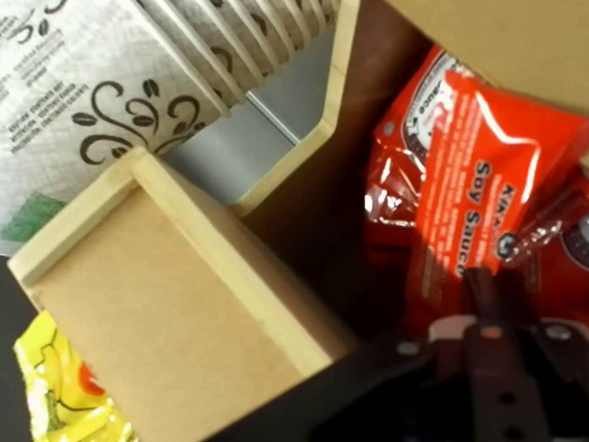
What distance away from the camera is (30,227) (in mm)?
264

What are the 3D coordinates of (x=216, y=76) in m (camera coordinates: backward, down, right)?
(-0.253, -0.059, -0.031)

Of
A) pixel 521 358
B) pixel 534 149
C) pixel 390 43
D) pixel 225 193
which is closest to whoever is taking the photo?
pixel 521 358

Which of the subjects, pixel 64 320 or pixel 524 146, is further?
pixel 64 320

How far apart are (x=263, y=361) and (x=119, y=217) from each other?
0.195 ft

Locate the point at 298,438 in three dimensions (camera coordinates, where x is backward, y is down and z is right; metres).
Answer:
(-0.092, 0.034, 0.001)

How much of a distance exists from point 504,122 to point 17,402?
1.362ft

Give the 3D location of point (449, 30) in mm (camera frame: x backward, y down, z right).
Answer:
(-160, -52, 42)

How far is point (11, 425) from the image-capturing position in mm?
438

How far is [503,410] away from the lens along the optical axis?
88mm

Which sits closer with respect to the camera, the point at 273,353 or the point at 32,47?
the point at 273,353

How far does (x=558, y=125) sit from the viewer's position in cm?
13.6

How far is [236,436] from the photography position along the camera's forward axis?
0.094m

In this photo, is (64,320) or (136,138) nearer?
(64,320)

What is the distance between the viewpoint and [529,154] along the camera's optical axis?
14.2 centimetres

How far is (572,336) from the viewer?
0.117 m

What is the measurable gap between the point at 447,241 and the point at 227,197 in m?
0.284

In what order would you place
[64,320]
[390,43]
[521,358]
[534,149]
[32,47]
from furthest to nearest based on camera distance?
[32,47]
[390,43]
[64,320]
[534,149]
[521,358]

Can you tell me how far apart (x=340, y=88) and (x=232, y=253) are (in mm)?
77

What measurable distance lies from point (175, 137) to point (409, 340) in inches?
7.01

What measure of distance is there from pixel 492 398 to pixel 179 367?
0.094 meters

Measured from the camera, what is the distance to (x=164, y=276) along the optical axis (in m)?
0.167

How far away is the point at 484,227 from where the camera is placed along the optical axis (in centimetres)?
15.6
